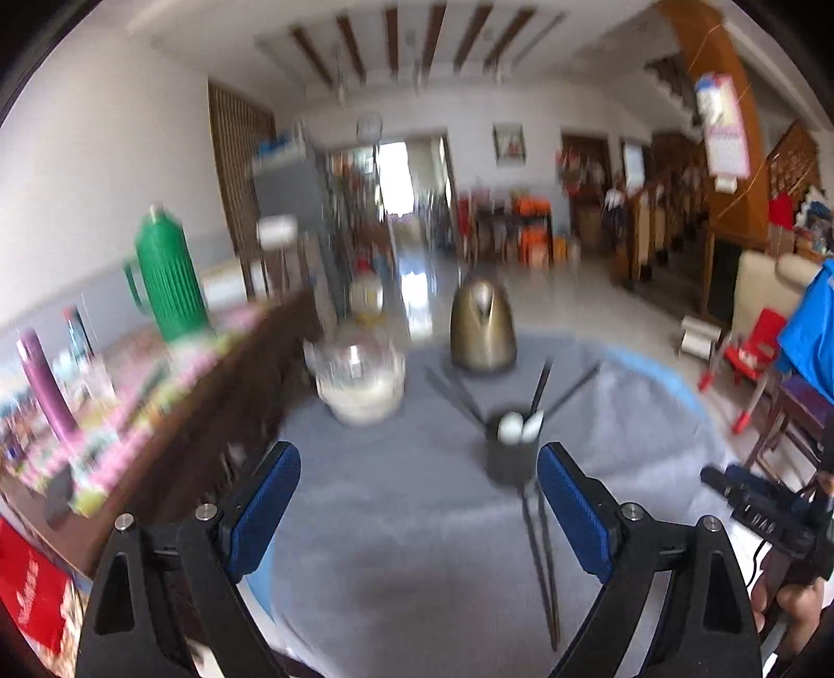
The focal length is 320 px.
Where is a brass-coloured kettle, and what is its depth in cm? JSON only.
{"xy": [482, 335], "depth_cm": 65.3}
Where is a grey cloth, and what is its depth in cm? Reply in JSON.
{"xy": [404, 570], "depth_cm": 33.0}
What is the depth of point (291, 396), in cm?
75.4
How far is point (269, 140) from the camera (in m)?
2.76
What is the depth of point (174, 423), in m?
0.33
